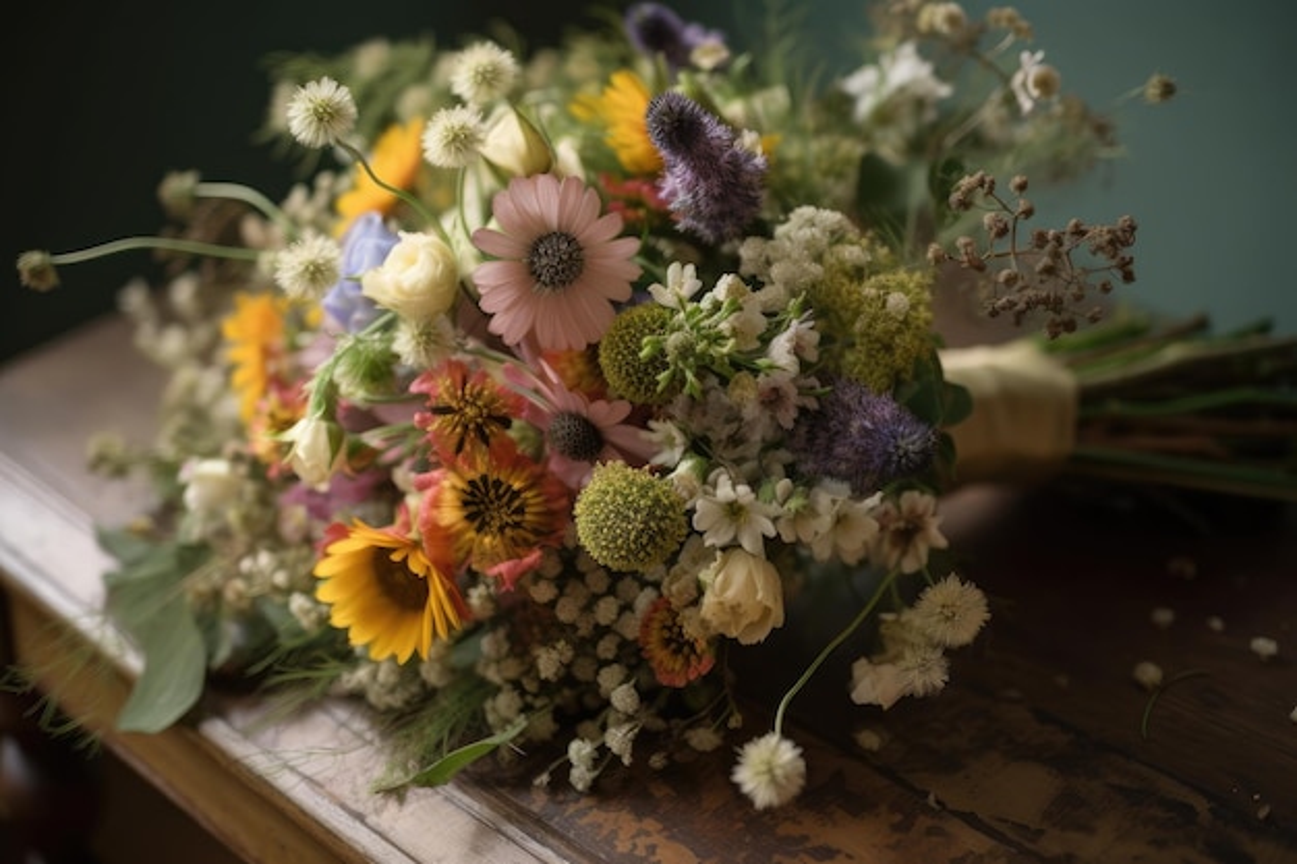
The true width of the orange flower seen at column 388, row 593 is 53 millimeters.
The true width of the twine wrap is 54 millimeters.
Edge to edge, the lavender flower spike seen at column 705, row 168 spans 34 millimeters.
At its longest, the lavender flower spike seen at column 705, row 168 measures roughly 56 millimeters.
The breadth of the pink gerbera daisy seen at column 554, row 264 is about 60 millimeters.
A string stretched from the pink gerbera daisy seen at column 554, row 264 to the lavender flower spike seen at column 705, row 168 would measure 62 millimeters.
